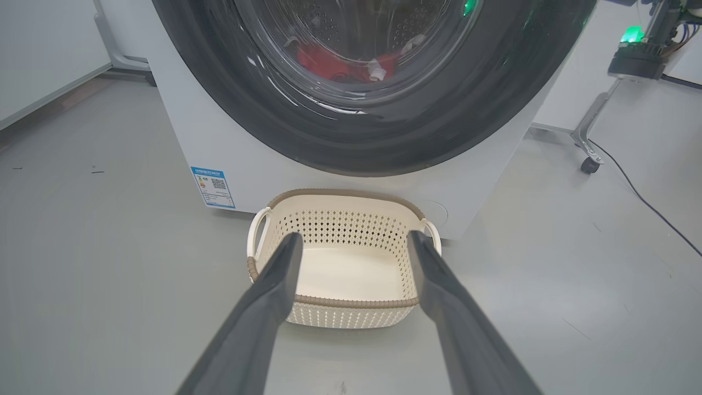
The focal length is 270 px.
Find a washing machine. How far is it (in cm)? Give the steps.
Pixel: (366, 95)
Opposite edges: (170, 119), (532, 119)
Size in the image = 532 − 170 = 362 px
Real size ≈ 55.6 cm
Distance = focal length × real size ÷ size in the image = 270 × 55.6 ÷ 362 = 41.5 cm
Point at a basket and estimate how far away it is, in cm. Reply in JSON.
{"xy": [357, 291], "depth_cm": 51.4}
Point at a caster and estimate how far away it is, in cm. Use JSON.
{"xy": [588, 168], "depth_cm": 92.9}
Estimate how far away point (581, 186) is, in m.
0.872
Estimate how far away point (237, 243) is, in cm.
56.4
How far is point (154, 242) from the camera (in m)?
0.540
